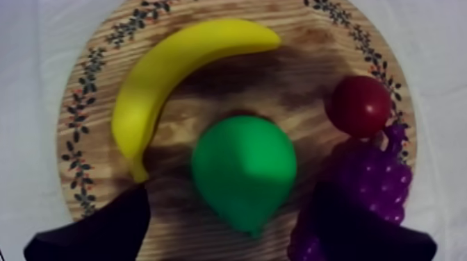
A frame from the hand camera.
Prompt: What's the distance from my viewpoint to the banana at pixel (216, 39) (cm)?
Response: 18.2

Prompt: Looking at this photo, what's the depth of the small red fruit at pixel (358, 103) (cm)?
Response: 17.6

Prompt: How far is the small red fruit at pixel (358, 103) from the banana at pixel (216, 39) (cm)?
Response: 11.0

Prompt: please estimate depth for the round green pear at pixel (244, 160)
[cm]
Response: 15.4

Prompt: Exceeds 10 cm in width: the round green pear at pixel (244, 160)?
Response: No.

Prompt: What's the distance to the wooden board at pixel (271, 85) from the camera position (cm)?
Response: 21.1

